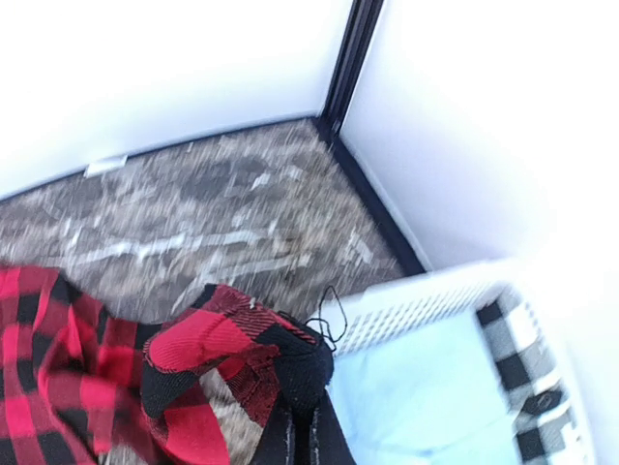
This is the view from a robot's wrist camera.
Prompt: I'd like the distance from the camera to pixel x=569, y=140. (in inches)
Response: 8.6

Prompt: In this picture, how far from the camera is pixel x=339, y=312? (in inches)
Response: 9.7

Prompt: Find which of pixel x=206, y=203 and pixel x=534, y=204 lies farther from the camera.
Response: pixel x=206, y=203

Prompt: pixel x=39, y=377 further from lens than pixel x=364, y=254
(Y/N)
Response: N

Prompt: Check whether the distance from the camera to pixel x=302, y=293 exceeds 6.1 inches. (Y/N)
Response: Y

Prompt: how far between pixel x=364, y=254 and pixel x=339, y=312
(in inches)
Response: 6.3

Prompt: What distance separates pixel x=302, y=293 from pixel x=39, y=377? (in inches)
Response: 11.9

